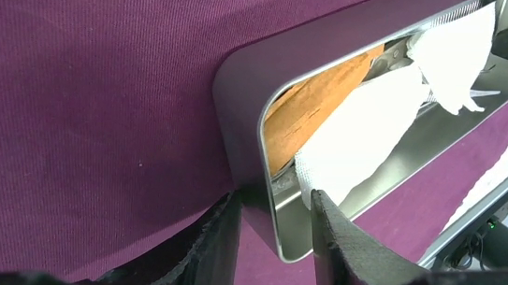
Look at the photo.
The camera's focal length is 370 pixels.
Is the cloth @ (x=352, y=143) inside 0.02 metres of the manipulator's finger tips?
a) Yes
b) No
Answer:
b
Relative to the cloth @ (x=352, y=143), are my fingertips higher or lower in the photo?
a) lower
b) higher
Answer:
a
